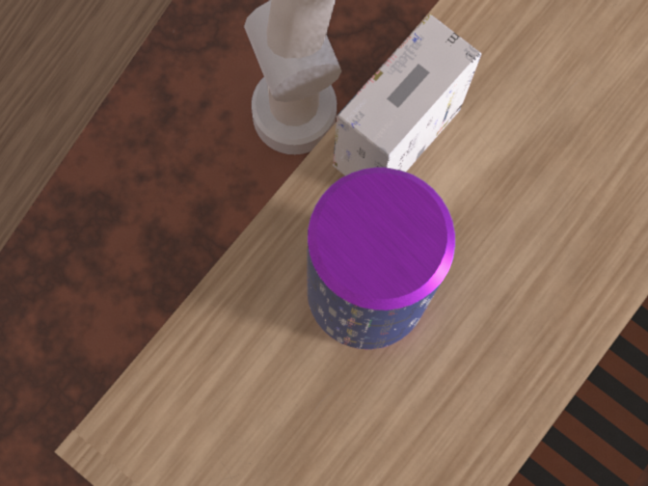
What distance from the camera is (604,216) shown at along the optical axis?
1.980ft

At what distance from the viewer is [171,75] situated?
1.033 m

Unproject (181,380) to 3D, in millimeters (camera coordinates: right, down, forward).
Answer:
(-77, 74, 576)

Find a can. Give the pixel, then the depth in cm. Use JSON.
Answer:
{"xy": [376, 256], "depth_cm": 47.0}

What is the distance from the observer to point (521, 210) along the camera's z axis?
0.604m

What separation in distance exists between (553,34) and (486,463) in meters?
0.254

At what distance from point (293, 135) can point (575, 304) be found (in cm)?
44.6

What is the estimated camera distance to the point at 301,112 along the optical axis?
95.4cm

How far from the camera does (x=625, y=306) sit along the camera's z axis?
59.1 cm

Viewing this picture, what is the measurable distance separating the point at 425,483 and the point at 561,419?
16.68 inches

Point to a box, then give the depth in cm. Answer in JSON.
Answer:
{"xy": [406, 101], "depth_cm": 53.4}

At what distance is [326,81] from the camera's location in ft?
2.888

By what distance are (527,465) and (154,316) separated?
0.361 metres

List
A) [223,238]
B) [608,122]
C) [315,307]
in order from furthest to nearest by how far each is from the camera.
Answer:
[223,238], [608,122], [315,307]

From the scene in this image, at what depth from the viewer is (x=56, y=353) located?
3.162ft

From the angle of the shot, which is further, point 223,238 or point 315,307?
point 223,238

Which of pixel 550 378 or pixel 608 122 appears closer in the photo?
pixel 550 378

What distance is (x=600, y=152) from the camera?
0.613 m

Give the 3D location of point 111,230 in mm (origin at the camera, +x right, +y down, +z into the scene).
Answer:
(-199, -11, 993)
